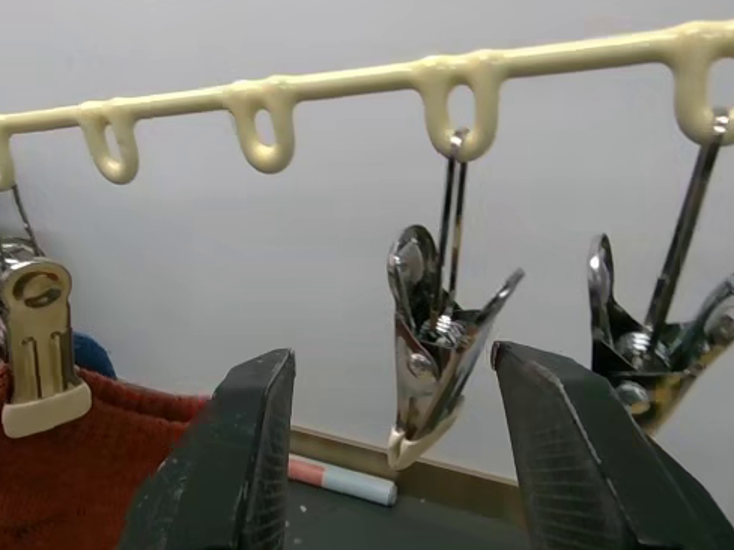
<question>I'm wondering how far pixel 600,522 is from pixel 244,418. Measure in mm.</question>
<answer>45 millimeters.</answer>
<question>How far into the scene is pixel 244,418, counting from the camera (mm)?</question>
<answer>75 millimeters.</answer>
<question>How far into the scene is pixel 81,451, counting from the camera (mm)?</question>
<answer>159 millimeters.</answer>
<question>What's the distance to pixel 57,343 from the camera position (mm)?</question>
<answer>145 millimeters.</answer>
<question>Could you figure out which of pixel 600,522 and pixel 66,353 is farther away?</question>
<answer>Pixel 66,353.</answer>
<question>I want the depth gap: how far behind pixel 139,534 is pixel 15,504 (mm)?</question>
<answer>90 millimeters.</answer>
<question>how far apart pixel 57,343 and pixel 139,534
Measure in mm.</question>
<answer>101 millimeters.</answer>
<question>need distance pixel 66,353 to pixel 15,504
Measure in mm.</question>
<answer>44 millimeters.</answer>
